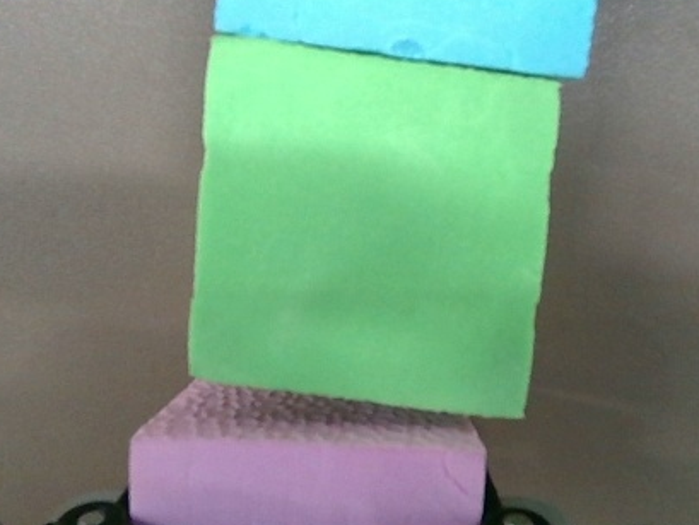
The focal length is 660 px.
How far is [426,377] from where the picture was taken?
0.108 m

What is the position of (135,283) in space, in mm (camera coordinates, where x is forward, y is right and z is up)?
(174, -56, -5)

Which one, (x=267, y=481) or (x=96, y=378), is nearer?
(x=267, y=481)

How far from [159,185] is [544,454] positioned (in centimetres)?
12.4

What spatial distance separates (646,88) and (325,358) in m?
0.108

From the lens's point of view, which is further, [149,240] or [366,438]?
[149,240]

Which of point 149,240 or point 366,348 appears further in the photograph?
point 149,240

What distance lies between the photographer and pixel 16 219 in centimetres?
17.1

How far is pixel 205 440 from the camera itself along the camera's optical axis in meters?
0.109

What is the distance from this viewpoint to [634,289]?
16.9 cm

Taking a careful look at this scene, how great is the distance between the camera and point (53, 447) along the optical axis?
0.186 metres

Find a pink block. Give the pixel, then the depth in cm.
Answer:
[305,513], 11.0 cm

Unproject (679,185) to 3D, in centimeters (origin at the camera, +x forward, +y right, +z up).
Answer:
(16.3, 8.3, 1.9)

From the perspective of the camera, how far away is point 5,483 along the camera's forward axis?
0.189 metres

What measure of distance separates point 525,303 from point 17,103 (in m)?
0.133

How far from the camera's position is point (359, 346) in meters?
0.107

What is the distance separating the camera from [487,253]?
0.346 ft

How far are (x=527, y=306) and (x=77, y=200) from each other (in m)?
0.119
